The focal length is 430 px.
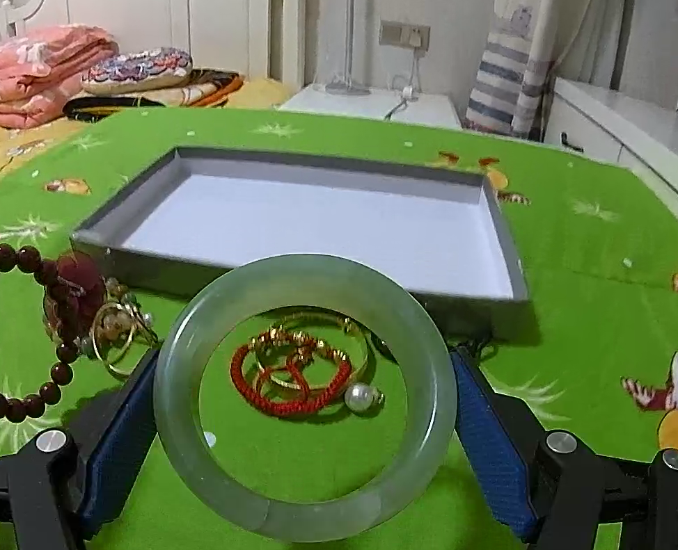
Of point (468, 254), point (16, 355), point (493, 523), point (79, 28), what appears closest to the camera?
point (493, 523)

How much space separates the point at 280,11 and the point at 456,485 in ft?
5.07

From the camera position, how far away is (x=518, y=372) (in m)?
0.23

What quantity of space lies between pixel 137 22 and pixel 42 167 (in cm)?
135.2

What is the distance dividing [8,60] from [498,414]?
1714 mm

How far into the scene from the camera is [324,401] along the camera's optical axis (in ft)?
0.64

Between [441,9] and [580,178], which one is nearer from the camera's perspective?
[580,178]

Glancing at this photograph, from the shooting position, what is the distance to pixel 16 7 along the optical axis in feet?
4.44

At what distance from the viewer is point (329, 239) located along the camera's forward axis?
318 mm

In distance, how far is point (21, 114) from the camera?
1.10 m

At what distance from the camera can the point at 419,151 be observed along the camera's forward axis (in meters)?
0.48

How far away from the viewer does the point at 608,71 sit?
83.0 cm

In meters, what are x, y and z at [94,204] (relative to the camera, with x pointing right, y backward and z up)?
(-0.225, -0.347, 0.063)

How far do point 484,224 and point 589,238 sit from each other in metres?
0.11

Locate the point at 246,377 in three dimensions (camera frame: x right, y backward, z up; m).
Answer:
(-0.047, -0.214, -0.054)

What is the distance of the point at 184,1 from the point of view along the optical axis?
129.7 cm

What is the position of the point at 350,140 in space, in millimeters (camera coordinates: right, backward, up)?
(15, -504, 163)

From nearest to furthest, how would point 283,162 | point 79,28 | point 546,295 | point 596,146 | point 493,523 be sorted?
point 493,523 < point 546,295 < point 283,162 < point 596,146 < point 79,28

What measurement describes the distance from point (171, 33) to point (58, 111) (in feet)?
1.80

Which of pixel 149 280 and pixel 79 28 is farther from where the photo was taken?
pixel 79 28

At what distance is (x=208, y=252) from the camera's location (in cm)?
29.7

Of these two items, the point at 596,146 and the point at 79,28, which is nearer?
the point at 596,146

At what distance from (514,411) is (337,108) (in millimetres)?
1206
